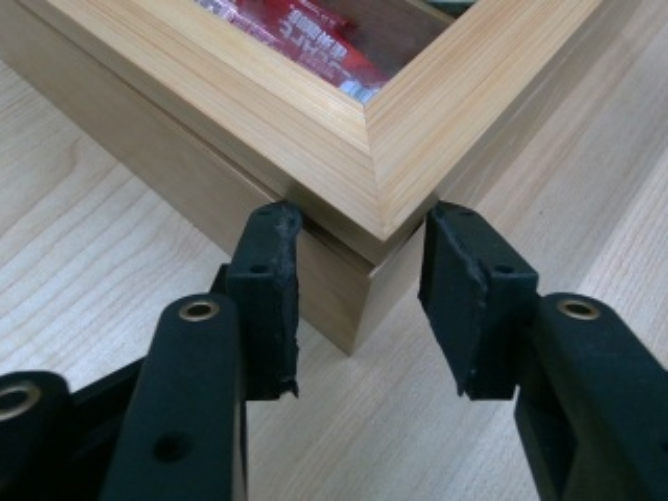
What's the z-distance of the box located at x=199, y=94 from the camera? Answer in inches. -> Roughly 4.2 in
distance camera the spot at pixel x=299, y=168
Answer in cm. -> Roughly 9.1 cm
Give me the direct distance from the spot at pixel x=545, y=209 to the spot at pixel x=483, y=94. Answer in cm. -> Roughly 11.5 cm
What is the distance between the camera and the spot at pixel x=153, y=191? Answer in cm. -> Roughly 19.1 cm
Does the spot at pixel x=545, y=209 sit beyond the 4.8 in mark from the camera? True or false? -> True
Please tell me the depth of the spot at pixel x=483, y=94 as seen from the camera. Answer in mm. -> Roughly 96 mm
